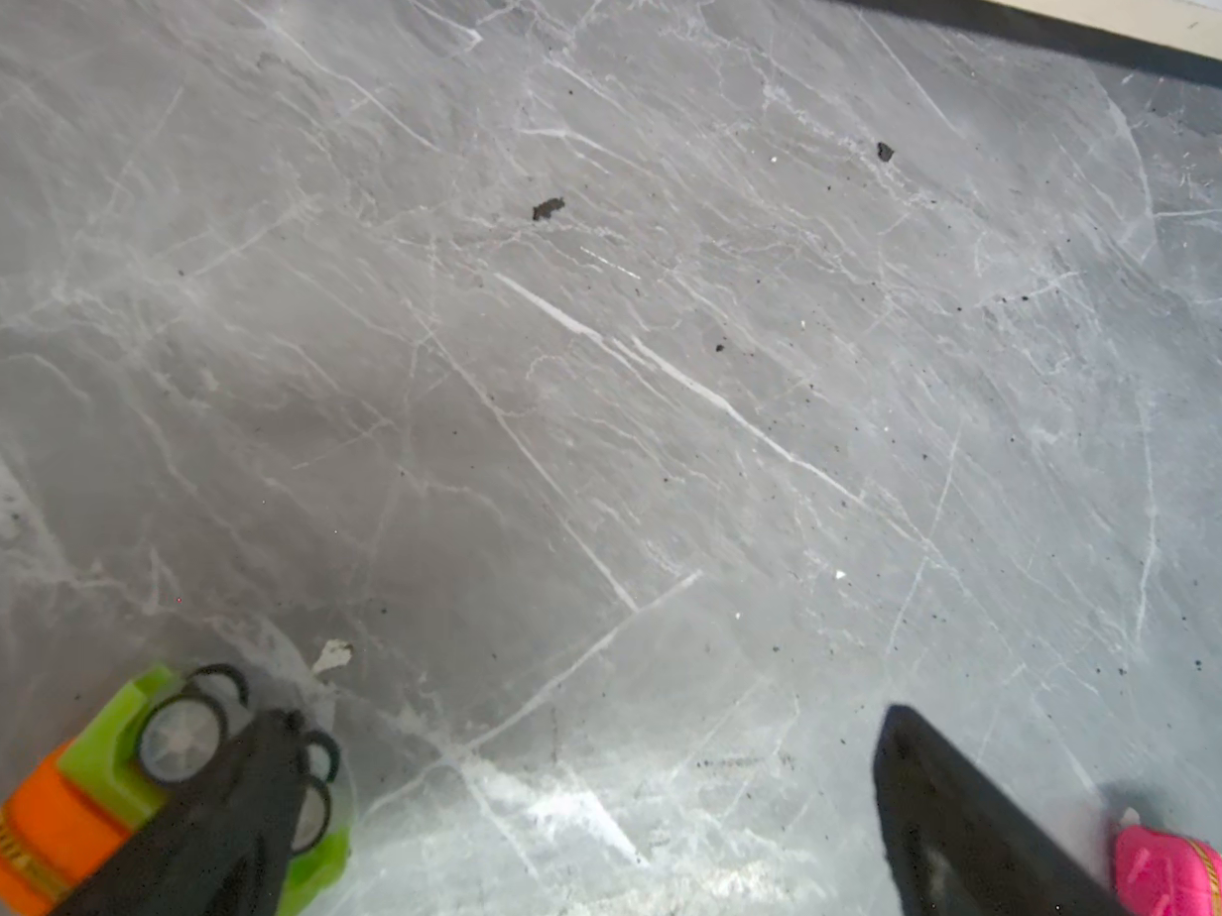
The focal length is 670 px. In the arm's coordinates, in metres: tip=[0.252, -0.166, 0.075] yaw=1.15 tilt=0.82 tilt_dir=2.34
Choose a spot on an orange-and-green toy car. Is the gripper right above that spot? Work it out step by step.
Orange-and-green toy car: at (92, 793)
Going straight down, the gripper lands at: (476, 683)
Error right in the picture ~ -0.067 m
Error up in the picture ~ -0.008 m
Picture right, in the arm's axes = (cos(yaw), sin(yaw)) = (cos(1.15), sin(1.15)) = (0.408, 0.913)
Picture up, in the arm's axes = (-sin(yaw), cos(yaw)) = (-0.913, 0.408)
Move = error right * picture right + error up * picture up = -0.067 * (0.408, 0.913) + (-0.008) * (-0.913, 0.408) = (-0.020, -0.064) m
New position = tip + move = (0.252, -0.166) + (-0.020, -0.064) = (0.232, -0.230) m
Distance to move = sqrt((-0.020)**2 + (-0.064)**2) = 0.067 m
Lined up (within 0.02 m)? 0.067 >= 0.02, so no
